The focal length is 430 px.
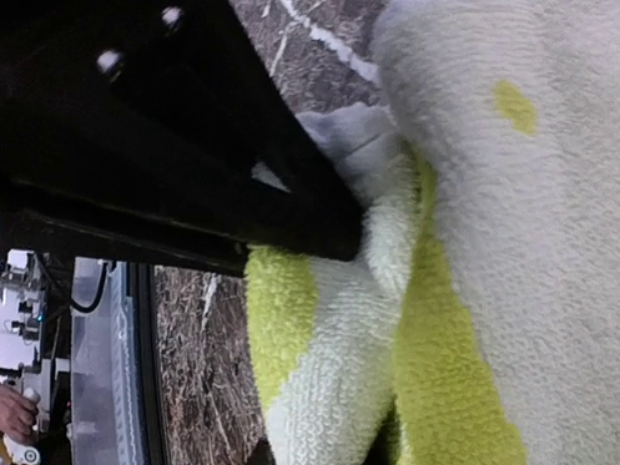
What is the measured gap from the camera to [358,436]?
2.67 inches

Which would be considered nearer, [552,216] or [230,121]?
[552,216]

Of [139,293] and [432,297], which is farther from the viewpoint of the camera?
[139,293]

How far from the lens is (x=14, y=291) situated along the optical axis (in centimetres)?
264.1

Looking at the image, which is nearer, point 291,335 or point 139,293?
point 291,335

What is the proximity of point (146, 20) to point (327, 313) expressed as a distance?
6.4cm

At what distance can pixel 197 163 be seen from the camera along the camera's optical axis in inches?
2.72

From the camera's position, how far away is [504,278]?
6.6 centimetres

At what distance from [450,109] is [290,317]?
5.0cm

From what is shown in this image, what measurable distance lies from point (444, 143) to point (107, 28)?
0.208 feet

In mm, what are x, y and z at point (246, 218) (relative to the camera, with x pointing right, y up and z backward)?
(-11, 2, -75)

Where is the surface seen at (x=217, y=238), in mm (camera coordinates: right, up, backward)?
(-20, -1, -91)

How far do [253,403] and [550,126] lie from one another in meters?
0.133

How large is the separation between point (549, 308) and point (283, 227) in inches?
1.93

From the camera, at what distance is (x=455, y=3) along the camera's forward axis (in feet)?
0.251

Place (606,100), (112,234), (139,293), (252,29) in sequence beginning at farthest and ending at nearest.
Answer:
(139,293) > (252,29) > (112,234) > (606,100)

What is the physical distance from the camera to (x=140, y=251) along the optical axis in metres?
0.085

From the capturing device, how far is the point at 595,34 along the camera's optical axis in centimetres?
6.1

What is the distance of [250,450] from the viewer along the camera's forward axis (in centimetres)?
14.6

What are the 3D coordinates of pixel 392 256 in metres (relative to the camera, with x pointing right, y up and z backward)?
(0.016, -0.005, -0.080)

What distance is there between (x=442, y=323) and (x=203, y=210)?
45 millimetres

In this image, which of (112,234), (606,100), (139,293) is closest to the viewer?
(606,100)

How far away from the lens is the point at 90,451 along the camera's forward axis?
1.366 ft
